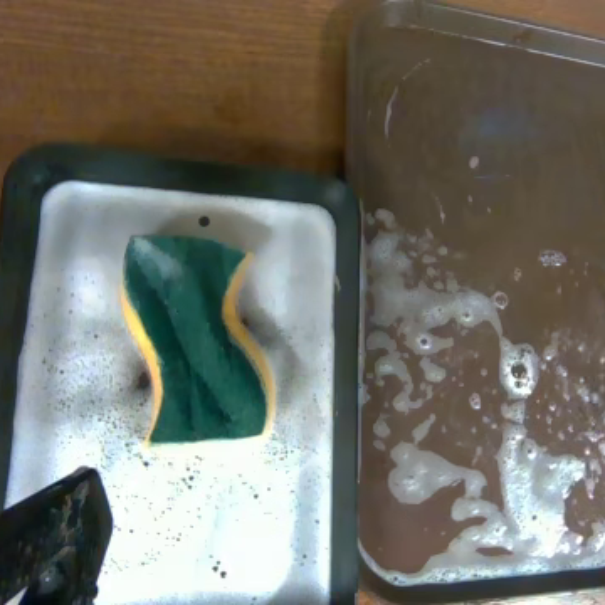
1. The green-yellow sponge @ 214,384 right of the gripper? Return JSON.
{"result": false}
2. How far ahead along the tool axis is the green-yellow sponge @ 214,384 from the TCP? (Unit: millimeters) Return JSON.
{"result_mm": 175}
